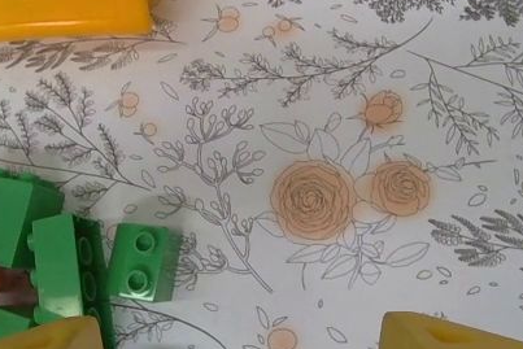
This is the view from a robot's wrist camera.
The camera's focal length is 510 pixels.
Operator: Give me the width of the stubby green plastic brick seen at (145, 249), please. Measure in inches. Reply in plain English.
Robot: It measures about 1.2 inches.
